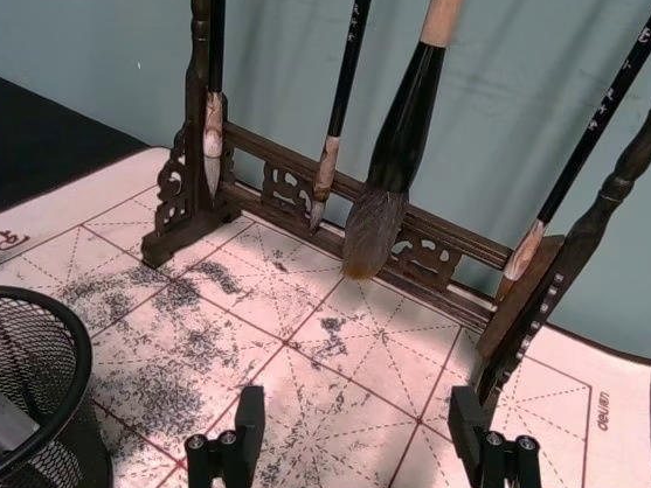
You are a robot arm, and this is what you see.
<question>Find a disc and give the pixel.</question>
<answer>Not in the image</answer>
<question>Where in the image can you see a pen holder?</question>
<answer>(x=47, y=455)</answer>
